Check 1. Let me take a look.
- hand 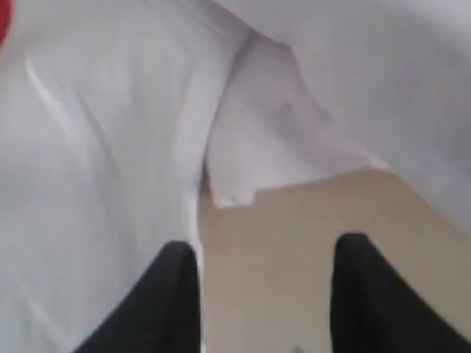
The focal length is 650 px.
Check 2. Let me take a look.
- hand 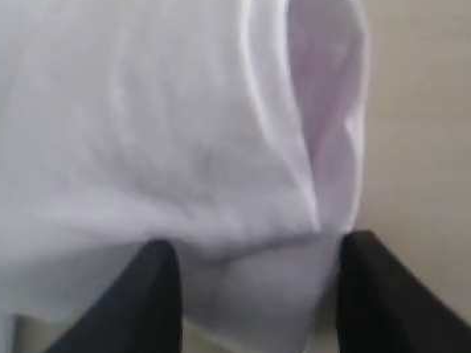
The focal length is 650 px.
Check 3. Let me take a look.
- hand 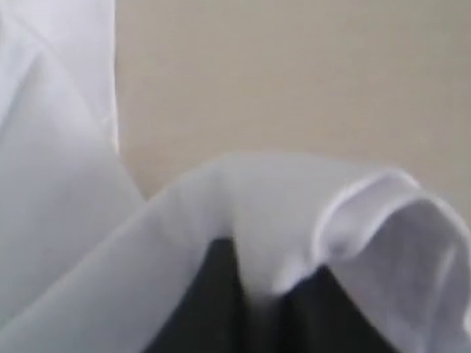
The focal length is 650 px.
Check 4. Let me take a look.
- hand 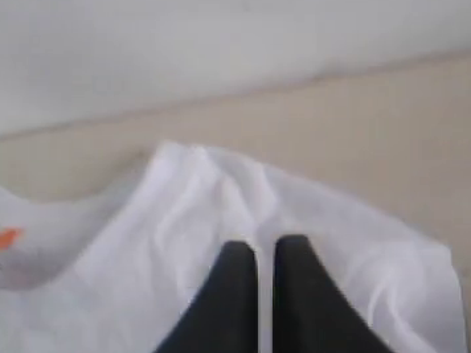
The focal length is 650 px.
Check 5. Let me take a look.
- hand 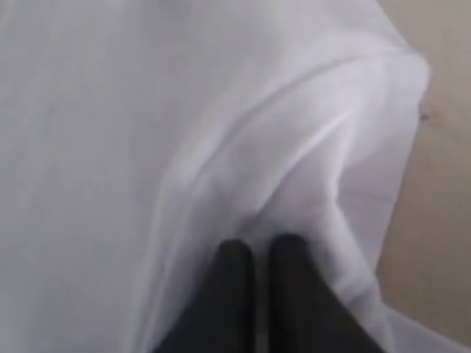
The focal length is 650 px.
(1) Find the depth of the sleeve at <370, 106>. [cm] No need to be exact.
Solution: Its depth is about 14 cm.
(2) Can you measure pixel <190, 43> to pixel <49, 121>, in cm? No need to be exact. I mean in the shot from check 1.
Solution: That's roughly 5 cm.
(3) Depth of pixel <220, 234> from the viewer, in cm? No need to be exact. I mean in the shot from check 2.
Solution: Depth: 11 cm.
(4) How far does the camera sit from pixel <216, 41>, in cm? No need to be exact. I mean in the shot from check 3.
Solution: That's 17 cm.
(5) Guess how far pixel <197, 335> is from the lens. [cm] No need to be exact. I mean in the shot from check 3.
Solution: Pixel <197, 335> sits about 9 cm away.
